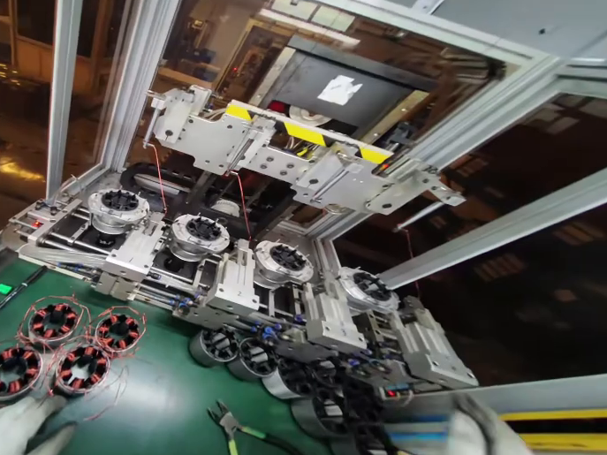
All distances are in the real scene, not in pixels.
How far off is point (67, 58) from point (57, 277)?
0.55m

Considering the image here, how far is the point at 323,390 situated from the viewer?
519 mm

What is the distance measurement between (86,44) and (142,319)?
3.34m

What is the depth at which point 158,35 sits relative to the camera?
0.61 m

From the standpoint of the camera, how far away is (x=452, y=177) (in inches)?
176.37

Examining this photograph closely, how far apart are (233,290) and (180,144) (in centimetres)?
38.0

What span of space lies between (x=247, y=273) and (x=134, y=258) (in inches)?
6.70

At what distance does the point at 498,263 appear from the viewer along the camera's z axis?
3683 mm

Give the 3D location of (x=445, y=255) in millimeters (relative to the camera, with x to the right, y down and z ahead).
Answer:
(309, 82, 914)

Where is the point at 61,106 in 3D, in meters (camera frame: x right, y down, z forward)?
(-0.472, -0.338, 0.412)

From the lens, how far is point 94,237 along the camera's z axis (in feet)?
1.48

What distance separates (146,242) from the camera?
362 millimetres

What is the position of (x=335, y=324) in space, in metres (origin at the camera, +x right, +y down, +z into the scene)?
(0.035, 0.175, 0.463)

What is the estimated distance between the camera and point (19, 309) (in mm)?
315

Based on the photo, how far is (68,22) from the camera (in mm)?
303

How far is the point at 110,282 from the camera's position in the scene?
1.149 feet

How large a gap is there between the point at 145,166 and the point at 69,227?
0.43m
